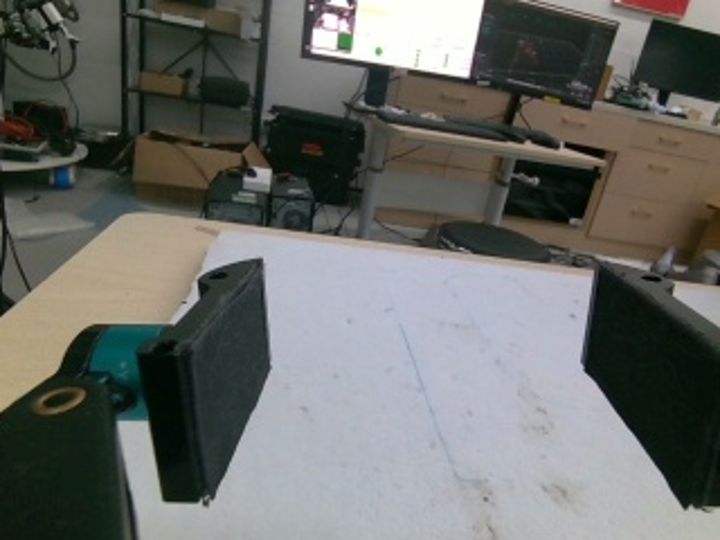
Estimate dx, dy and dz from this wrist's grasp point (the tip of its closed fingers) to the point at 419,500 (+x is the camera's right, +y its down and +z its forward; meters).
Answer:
(0.008, 0.079, 0.069)

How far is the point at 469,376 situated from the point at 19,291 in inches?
63.70

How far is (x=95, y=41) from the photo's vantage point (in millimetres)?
2615

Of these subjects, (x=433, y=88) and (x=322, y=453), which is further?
(x=433, y=88)

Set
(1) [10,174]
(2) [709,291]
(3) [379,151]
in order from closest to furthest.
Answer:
1. (2) [709,291]
2. (3) [379,151]
3. (1) [10,174]

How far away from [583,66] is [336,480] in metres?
2.000

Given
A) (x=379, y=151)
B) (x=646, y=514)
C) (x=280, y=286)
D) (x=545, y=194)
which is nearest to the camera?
(x=646, y=514)

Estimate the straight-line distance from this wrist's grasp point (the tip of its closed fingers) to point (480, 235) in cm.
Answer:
127.7

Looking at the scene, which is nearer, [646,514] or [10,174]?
[646,514]

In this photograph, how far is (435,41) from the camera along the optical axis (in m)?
1.633

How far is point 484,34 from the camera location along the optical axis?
5.710 feet

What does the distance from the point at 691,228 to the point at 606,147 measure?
80.9 centimetres

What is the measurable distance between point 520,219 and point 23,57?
2.789 m

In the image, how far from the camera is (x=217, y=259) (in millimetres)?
364

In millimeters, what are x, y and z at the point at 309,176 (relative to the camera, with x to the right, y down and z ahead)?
(-269, -501, 2640)

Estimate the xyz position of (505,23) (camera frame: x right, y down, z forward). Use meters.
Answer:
(0.524, -0.889, 1.735)

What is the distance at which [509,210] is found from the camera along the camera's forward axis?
2.781m

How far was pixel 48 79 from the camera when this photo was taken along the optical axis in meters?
2.637

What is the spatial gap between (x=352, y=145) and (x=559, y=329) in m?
2.325

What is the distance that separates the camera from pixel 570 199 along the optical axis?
9.047ft

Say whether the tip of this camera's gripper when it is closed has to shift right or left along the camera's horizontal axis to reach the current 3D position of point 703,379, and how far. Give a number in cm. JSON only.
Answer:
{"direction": "right", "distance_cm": 3.8}

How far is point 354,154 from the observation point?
2.572 metres

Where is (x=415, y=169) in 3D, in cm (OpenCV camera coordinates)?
(29.1, -52.5, 255.8)

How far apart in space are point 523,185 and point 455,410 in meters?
2.694

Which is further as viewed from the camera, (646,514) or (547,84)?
(547,84)

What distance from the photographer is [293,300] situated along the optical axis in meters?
0.320

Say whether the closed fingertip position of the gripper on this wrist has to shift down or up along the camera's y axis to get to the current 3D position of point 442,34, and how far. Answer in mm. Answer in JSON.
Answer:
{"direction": "up", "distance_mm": 800}
